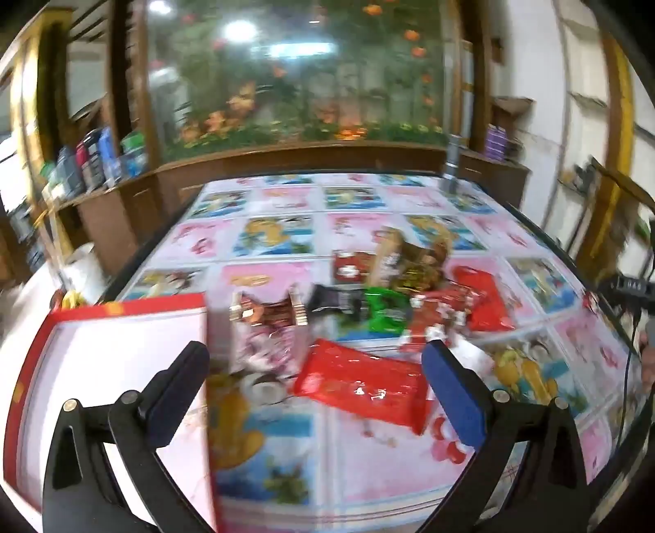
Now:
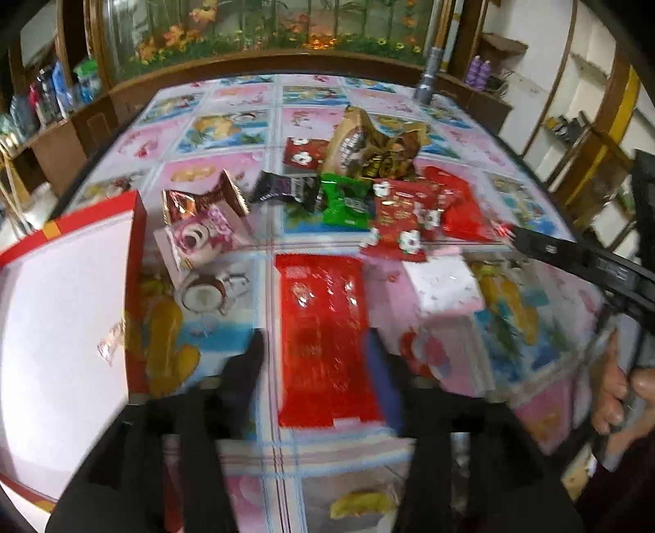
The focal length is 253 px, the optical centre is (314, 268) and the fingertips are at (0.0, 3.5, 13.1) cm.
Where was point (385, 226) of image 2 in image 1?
[417, 326]
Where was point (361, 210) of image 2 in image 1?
[400, 319]
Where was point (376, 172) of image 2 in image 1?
[411, 283]
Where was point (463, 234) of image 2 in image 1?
[487, 327]
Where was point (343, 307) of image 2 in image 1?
[384, 402]
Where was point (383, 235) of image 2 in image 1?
[415, 333]
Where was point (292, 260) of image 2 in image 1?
[344, 365]
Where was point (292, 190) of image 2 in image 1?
[342, 303]
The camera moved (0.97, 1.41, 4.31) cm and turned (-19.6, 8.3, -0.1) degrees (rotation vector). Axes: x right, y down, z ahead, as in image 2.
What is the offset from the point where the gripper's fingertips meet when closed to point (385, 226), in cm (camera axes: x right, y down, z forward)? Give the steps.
Match in image 1: (417, 326)
Lens distortion: too large to triangulate
Depth by eye ≈ 18.7 cm
Right of the camera ≈ 5.4 cm
Down from the camera ≈ -3.2 cm
Offset = (right, down, depth) - fingertips = (5.4, -3.2, 18.7) - (0.0, 3.5, 13.1) = (5.4, -6.7, 5.6) cm
Between the fingers? no
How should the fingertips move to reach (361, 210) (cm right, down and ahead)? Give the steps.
Match in image 1: (400, 319)
Lens distortion: too large to triangulate
Depth by eye ≈ 20.4 cm
Right of the camera ≈ 3.9 cm
Down from the camera ≈ -4.8 cm
Offset = (right, down, depth) - fingertips = (3.9, -4.8, 20.4) - (0.0, 3.5, 13.1) = (3.9, -8.3, 7.3) cm
Between the fingers? no
